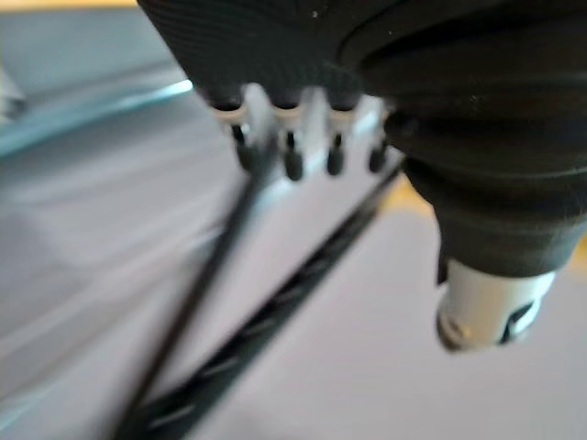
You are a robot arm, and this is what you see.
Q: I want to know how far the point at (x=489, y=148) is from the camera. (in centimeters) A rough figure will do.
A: That's 6 cm.
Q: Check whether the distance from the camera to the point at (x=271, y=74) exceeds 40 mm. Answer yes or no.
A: yes
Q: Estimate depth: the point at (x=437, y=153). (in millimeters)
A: Around 71 mm.
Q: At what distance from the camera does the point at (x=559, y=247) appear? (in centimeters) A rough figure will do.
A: The depth is 10 cm.
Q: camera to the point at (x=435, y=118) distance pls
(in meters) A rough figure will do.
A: About 0.07 m.
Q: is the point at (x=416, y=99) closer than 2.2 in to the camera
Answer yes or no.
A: no
